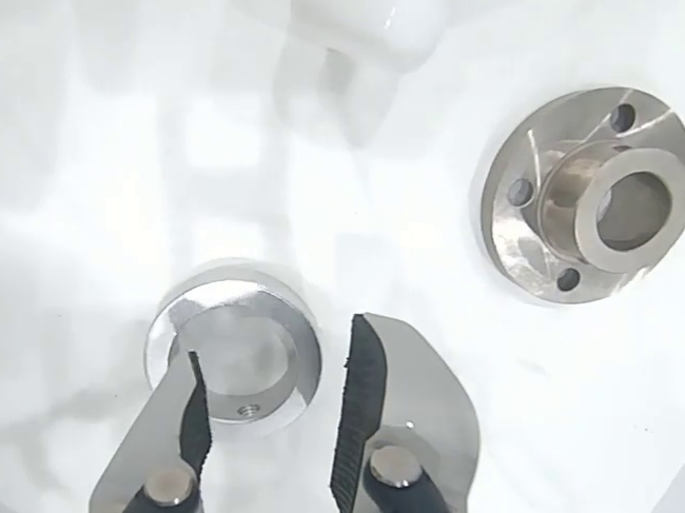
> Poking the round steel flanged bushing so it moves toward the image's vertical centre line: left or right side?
right
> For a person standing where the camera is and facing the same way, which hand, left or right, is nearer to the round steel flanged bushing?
right
